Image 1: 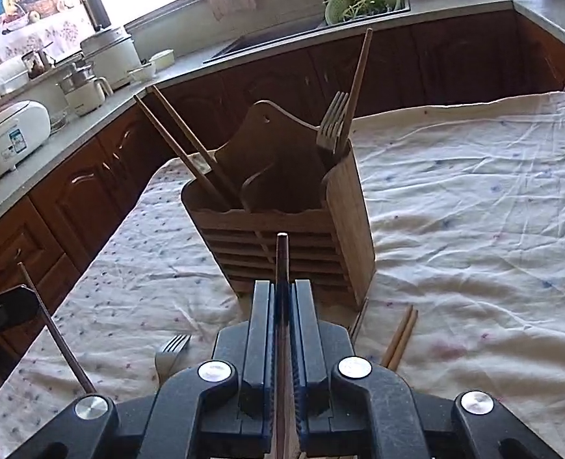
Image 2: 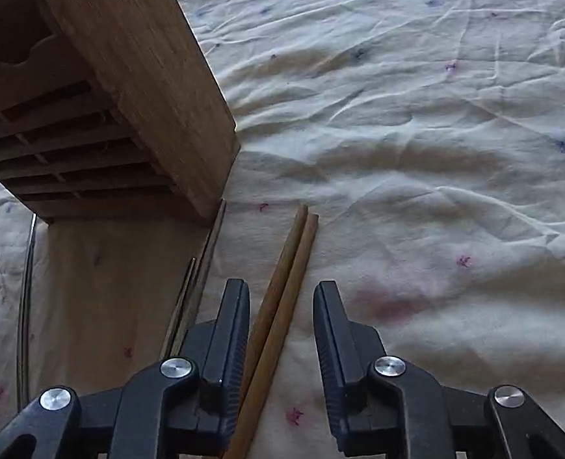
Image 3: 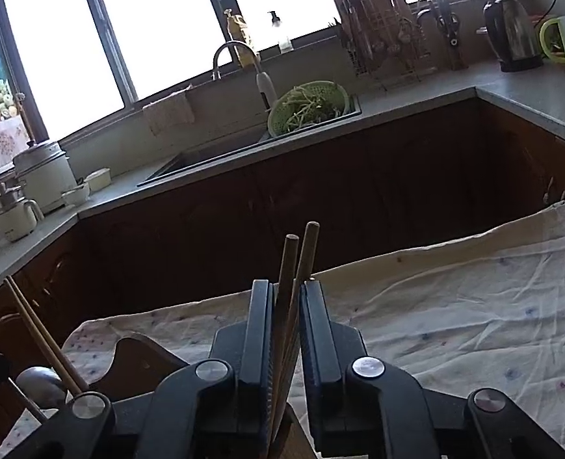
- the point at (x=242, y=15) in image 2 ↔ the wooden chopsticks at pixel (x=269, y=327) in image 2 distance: 11.0 in
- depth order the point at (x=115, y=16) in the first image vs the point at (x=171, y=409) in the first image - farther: The point at (x=115, y=16) in the first image
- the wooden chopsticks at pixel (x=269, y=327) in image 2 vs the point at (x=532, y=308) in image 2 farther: The wooden chopsticks at pixel (x=269, y=327) in image 2
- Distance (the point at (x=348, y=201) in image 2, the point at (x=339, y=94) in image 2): 3.0 in
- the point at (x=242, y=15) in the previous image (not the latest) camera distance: 12.5 in
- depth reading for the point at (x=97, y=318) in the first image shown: 18.4 in
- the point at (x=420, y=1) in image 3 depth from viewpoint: 51.8 in
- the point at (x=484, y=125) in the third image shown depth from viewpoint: 40.3 in
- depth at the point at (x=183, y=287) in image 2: 7.1 in
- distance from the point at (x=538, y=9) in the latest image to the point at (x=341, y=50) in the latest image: 35.2 in
